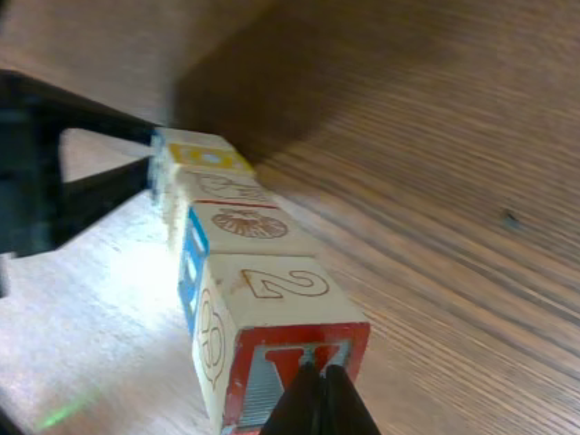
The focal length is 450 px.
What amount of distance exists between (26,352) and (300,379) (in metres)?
0.38

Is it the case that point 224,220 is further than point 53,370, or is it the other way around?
point 53,370

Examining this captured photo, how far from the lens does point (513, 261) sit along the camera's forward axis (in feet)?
0.51

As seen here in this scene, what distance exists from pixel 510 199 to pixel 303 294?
0.10m

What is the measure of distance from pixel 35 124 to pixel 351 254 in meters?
0.13

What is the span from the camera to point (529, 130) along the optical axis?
0.15m

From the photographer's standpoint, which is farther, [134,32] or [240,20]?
[134,32]

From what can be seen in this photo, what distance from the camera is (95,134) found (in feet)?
0.91

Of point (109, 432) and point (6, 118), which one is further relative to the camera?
point (109, 432)

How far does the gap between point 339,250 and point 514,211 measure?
0.07 metres

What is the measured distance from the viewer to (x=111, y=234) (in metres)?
0.29

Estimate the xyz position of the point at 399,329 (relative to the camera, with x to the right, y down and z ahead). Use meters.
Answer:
(0.047, 0.047, 0.187)

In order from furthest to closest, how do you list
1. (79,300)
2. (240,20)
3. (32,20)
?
(79,300) > (32,20) > (240,20)

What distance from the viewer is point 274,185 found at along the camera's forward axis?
8.27 inches

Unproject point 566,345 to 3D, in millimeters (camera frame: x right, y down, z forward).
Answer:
(98, 45, 151)

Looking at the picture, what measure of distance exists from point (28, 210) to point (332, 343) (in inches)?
4.95

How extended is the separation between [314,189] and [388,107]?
0.05 metres

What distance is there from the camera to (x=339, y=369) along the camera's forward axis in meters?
0.09

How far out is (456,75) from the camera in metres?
0.16

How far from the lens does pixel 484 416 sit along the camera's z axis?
0.565ft

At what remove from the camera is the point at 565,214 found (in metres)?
0.14

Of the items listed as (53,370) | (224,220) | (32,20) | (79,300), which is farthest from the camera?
(53,370)

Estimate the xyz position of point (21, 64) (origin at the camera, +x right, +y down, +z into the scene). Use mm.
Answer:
(-178, -102, 308)
